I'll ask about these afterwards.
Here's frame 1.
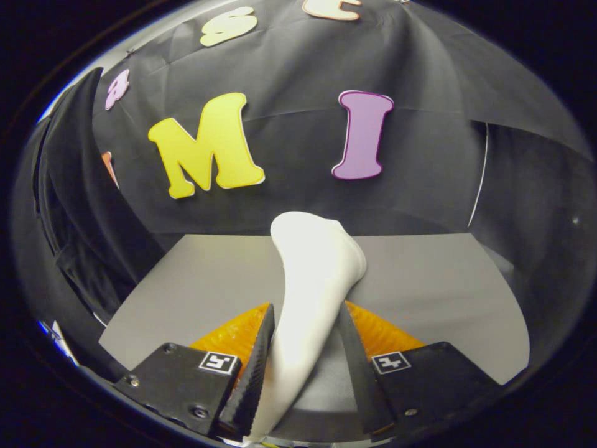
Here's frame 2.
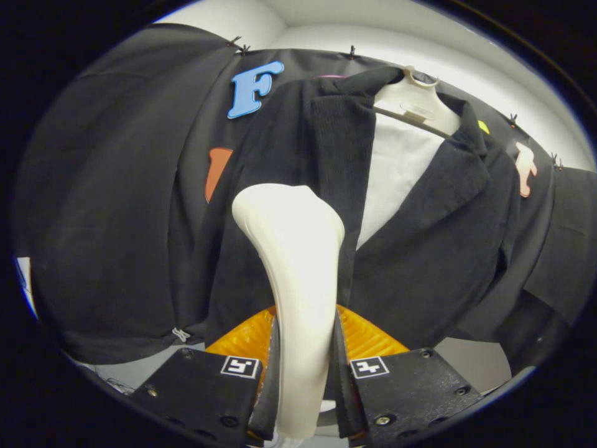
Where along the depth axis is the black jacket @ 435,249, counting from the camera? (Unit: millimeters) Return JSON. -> {"answer_mm": 171}
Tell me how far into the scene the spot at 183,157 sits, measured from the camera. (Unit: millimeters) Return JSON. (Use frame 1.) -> {"answer_mm": 491}
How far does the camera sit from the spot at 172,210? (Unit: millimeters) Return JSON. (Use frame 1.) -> {"answer_mm": 601}
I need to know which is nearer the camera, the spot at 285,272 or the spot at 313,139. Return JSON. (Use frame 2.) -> {"answer": "spot at 285,272"}
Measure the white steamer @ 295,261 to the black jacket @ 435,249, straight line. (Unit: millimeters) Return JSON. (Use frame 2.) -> {"answer_mm": 148}
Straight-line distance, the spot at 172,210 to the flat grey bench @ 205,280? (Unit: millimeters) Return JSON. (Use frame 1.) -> {"answer_mm": 484}
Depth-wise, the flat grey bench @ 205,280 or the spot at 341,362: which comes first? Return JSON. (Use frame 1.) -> {"answer": "spot at 341,362"}
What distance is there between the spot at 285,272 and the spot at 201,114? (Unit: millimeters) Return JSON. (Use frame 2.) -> {"answer_mm": 944}
